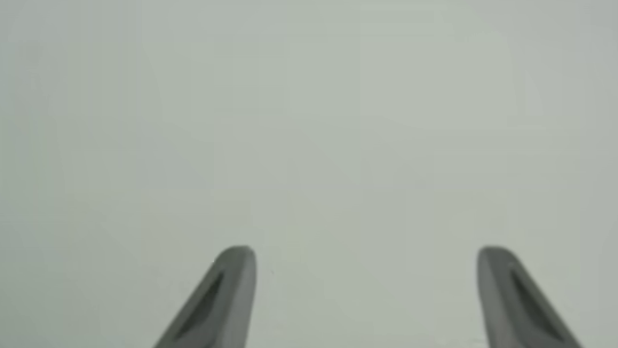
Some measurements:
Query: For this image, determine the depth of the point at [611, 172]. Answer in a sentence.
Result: It's about 49 cm away.
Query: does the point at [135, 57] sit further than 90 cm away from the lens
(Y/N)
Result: N
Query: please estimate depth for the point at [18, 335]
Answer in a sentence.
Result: The camera is 55 cm from the point at [18, 335].
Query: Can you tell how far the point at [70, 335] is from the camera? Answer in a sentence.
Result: Its depth is about 55 cm.
